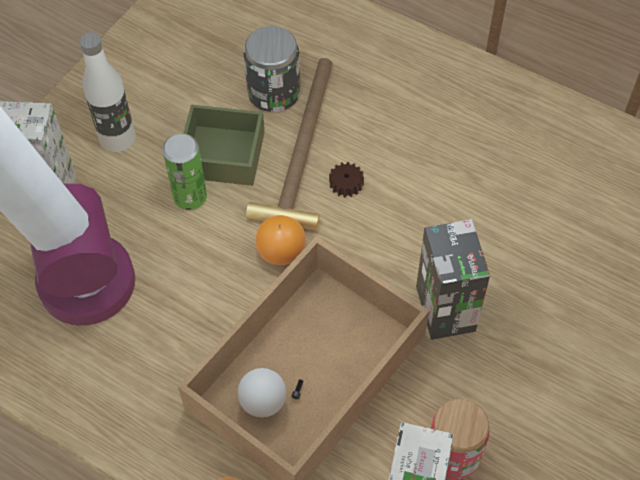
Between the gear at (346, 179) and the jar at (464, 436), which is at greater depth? the gear
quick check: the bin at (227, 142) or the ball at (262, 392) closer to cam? the ball
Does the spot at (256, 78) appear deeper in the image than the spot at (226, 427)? yes
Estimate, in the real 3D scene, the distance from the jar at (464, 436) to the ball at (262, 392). about 0.28 m
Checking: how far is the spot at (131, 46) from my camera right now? about 1.83 m
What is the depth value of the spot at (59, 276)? about 1.44 m
